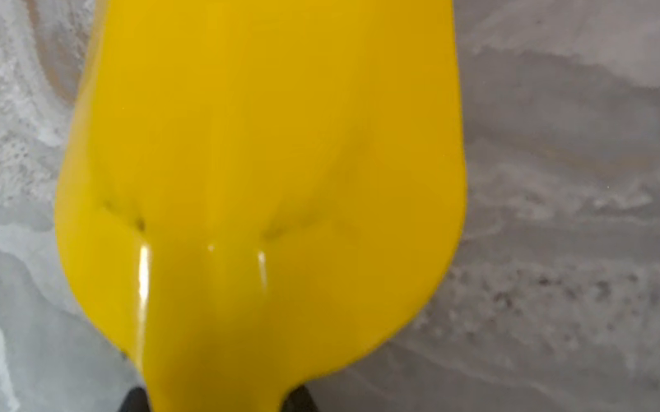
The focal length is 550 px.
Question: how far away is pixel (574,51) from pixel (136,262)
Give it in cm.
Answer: About 7 centimetres

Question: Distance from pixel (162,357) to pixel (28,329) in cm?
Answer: About 5 centimetres

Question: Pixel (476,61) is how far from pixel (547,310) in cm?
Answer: About 4 centimetres

